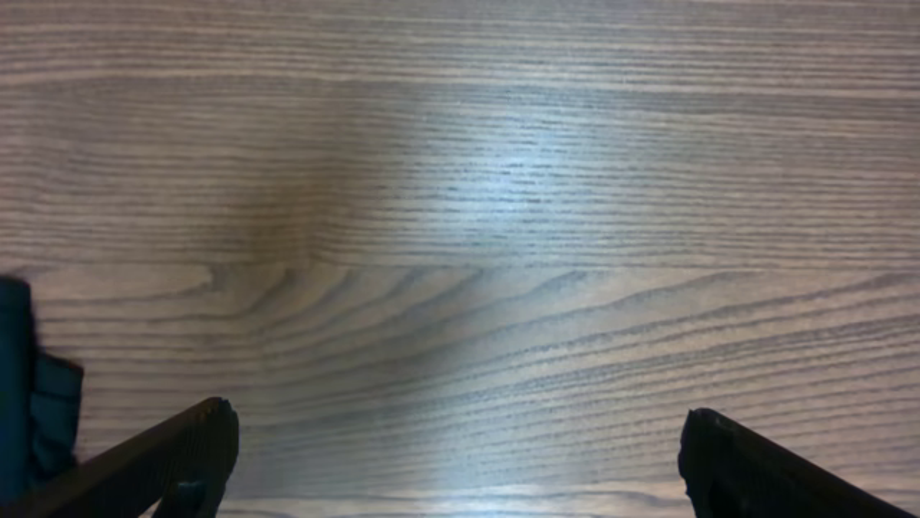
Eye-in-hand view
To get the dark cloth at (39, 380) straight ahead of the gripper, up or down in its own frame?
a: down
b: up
a
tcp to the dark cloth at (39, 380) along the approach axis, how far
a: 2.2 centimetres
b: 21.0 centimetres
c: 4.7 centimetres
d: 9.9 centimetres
d
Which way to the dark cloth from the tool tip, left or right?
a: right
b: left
b
